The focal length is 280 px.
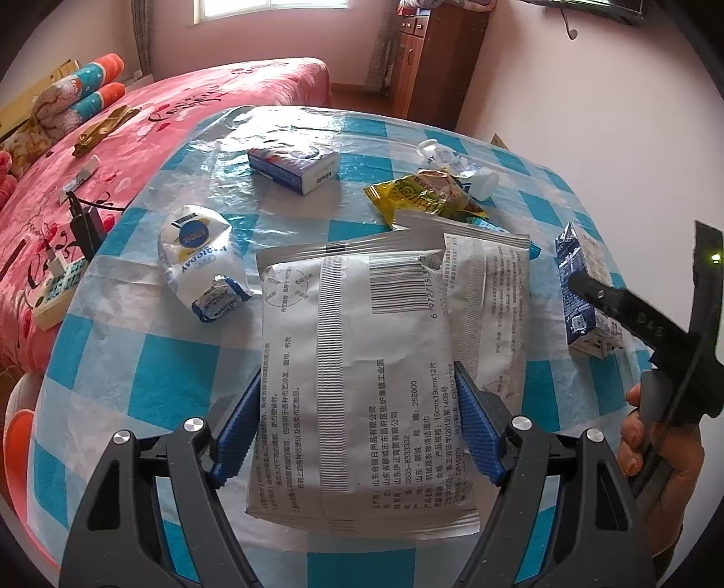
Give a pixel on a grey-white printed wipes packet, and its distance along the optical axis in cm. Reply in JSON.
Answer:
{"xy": [362, 362], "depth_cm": 9.8}

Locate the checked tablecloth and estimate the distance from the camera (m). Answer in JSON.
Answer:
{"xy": [135, 385], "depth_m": 0.121}

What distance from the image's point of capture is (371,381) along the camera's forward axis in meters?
0.09

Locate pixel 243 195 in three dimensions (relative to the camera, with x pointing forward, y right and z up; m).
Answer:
(0.215, -0.099, 0.087)

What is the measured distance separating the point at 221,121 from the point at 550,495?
0.50 meters

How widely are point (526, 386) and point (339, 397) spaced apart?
0.14 meters

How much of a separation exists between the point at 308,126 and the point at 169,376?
12.43 inches

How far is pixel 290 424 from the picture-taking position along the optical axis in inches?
3.49

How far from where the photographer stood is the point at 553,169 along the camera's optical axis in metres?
0.63

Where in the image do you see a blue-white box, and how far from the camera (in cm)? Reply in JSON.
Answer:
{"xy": [294, 169], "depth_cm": 20.6}

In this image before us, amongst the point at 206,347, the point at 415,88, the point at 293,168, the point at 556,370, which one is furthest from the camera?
the point at 415,88

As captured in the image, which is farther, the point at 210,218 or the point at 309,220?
the point at 309,220

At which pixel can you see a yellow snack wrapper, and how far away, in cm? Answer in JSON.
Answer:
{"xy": [425, 196], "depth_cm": 20.0}

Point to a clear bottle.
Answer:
(457,167)

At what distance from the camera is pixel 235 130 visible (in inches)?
11.08

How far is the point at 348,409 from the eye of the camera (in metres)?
0.09

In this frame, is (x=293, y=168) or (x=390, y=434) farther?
(x=293, y=168)

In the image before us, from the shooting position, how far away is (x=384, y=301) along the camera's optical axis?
0.11 metres

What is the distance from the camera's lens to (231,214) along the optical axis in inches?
7.94

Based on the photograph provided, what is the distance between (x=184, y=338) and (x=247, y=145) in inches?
8.97

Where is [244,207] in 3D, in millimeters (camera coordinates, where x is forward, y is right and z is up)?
(207, -93, 72)

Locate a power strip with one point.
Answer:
(59, 290)

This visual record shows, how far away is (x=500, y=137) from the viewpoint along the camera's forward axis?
917 mm
